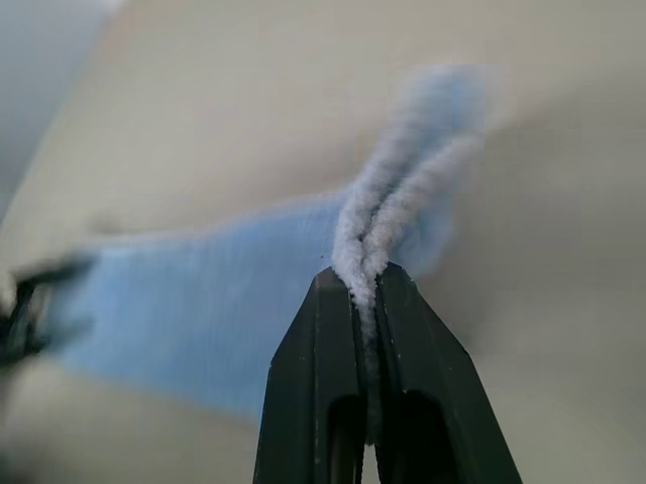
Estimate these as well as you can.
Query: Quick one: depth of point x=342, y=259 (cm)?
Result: 8.3 cm
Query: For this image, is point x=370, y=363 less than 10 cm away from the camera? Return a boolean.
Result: true
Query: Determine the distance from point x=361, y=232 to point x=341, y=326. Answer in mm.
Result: 46 mm
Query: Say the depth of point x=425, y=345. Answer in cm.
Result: 6.5 cm
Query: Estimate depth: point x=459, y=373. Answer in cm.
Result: 6.2 cm
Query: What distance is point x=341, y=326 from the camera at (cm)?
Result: 6.7 cm
